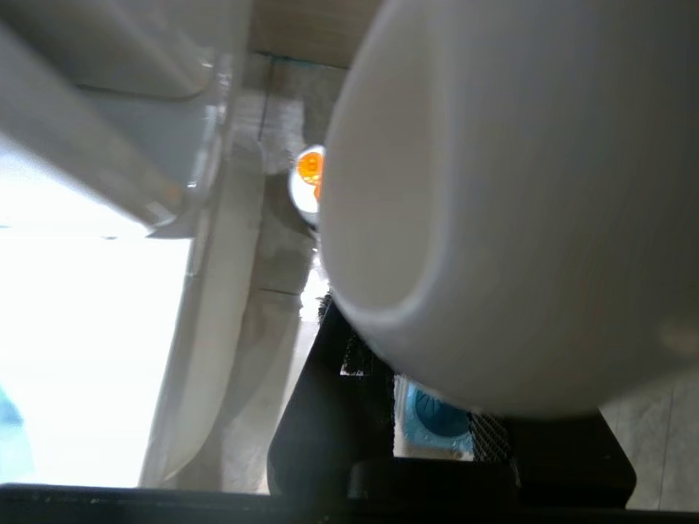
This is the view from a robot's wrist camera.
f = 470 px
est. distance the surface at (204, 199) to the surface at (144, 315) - 84 millimetres
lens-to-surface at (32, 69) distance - 165 millimetres
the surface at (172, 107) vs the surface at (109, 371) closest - The surface at (172, 107)
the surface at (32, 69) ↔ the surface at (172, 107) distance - 96 millimetres
